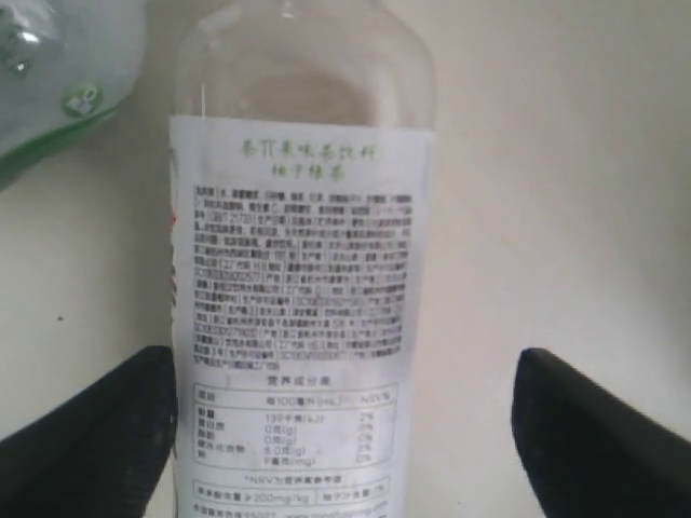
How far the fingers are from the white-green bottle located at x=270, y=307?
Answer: approximately 2.7 centimetres
